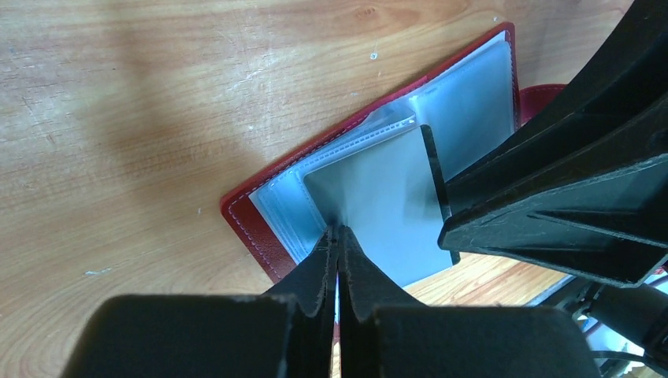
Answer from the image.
| fingertip-to-grey credit card at (376, 192) distance | 0.025 meters |
